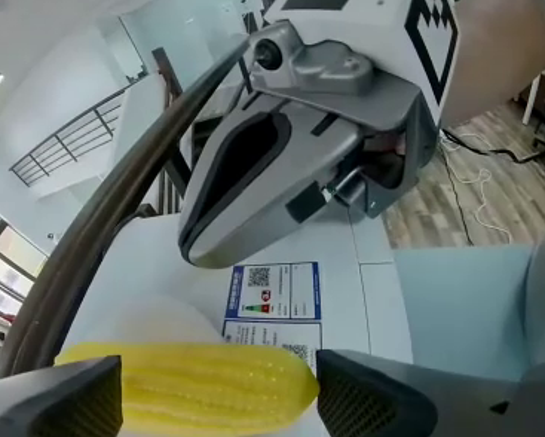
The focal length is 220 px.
- Camera-to-yellow corn cob @ x=204, y=391 range?
- 2.9 inches
- Range to the printed label @ x=272, y=293?
- 6.9 inches
- Let me know the depth of point x=147, y=110.
- 97.4 inches
- Between point x=40, y=254 and point x=168, y=225, what's closest to the camera?
- Point x=168, y=225
- Taking 12 inches as the threshold, is point x=284, y=116 beyond it from the camera?
- No
- Does the camera see point x=383, y=314 from a shorter distance than point x=330, y=73?
- No
